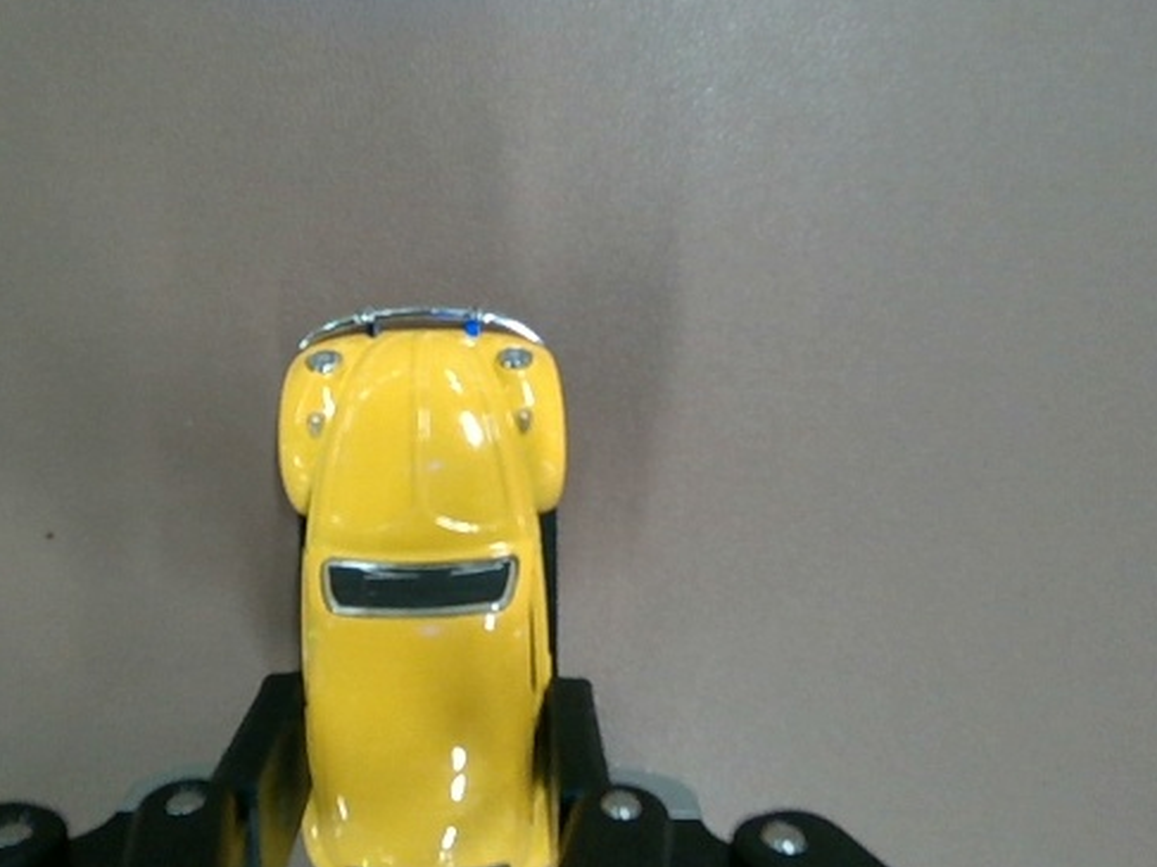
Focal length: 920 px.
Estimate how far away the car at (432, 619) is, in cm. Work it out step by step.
Actual size: about 3.8 cm
Endpoints: (302, 619), (552, 619)
Apparent size = 552 - 302 = 250 px
Depth = focal length * actual size / apparent size = 920 * 3.8 / 250 = 14.0 cm
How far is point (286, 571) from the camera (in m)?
0.17
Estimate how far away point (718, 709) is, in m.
0.17
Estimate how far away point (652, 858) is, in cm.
10.6
